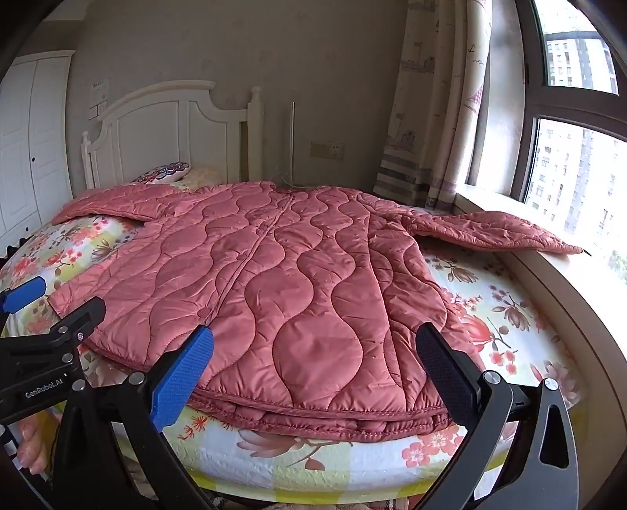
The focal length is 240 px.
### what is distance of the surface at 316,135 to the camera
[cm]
Approx. 114.5 cm.

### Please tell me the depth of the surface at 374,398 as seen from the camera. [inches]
Approx. 6.3 in.

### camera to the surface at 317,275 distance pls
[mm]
Approx. 291 mm.

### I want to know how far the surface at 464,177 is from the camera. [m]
Approx. 0.585 m.

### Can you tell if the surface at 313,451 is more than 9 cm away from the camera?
Yes.

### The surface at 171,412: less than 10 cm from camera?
Yes.

